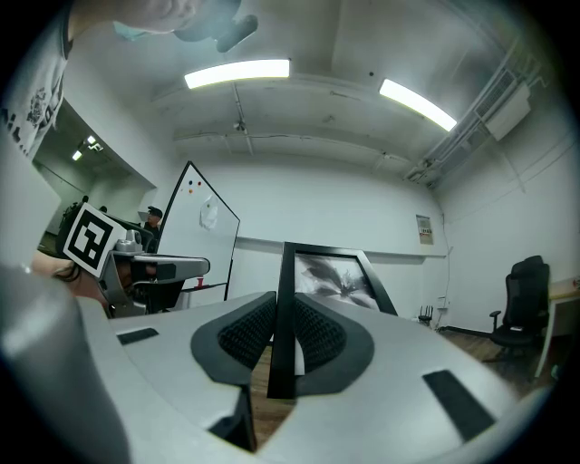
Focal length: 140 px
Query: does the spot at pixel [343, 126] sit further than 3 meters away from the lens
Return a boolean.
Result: False
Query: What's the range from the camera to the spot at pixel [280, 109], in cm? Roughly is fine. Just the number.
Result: 160
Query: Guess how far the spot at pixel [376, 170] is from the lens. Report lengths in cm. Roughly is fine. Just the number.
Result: 216
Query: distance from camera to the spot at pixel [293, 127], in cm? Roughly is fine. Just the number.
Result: 185
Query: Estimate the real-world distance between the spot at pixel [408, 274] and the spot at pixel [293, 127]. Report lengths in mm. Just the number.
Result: 2953
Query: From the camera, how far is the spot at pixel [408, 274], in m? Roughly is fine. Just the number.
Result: 1.75
